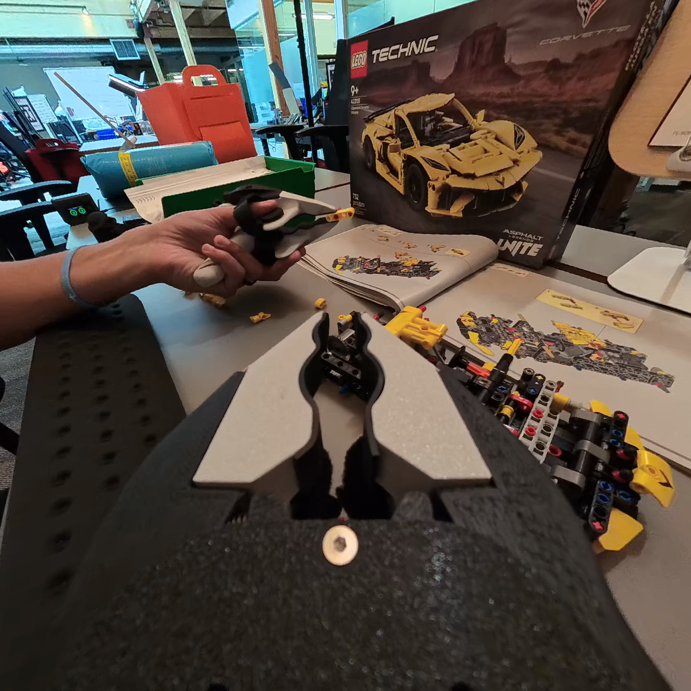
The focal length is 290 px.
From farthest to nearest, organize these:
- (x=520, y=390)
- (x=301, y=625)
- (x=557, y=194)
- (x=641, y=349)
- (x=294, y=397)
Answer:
1. (x=557, y=194)
2. (x=641, y=349)
3. (x=520, y=390)
4. (x=294, y=397)
5. (x=301, y=625)

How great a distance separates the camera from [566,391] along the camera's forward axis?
230 millimetres

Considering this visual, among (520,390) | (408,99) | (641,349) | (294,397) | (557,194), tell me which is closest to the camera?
(294,397)

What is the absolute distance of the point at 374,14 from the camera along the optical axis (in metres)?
4.14

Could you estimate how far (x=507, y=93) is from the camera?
32.7cm

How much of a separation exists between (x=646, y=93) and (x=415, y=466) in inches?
16.74

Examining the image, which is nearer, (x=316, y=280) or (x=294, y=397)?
(x=294, y=397)

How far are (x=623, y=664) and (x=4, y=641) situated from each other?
21.6cm

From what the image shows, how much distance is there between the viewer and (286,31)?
15.065 ft

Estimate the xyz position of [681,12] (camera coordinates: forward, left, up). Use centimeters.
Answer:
(25.1, -29.1, 28.8)

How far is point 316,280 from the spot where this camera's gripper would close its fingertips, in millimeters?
271

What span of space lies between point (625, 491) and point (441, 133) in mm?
446

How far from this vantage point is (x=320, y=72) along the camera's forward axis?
5.00 metres

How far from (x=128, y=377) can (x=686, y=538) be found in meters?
0.39

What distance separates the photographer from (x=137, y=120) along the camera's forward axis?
3.13m

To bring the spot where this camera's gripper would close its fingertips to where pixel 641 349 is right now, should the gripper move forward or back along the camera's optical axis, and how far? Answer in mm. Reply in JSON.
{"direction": "forward", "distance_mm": 106}

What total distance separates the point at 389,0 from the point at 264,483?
611.9 cm

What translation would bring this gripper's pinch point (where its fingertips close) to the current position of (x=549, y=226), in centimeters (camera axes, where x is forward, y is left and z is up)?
(19.9, -24.8, 12.8)

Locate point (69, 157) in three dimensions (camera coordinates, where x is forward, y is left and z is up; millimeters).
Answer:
(2293, 2184, 1487)

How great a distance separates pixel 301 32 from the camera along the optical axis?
2.16 metres

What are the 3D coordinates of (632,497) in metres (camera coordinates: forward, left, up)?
(0.150, -0.149, -0.079)

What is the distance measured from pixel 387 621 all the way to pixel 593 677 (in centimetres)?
2.6

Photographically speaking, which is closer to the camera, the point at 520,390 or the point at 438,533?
the point at 438,533

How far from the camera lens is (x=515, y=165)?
351 millimetres

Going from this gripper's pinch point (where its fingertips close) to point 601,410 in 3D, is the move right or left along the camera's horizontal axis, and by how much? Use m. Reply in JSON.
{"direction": "right", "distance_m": 0.183}

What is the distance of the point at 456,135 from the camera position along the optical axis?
1.272 feet

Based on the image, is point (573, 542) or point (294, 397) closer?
point (573, 542)
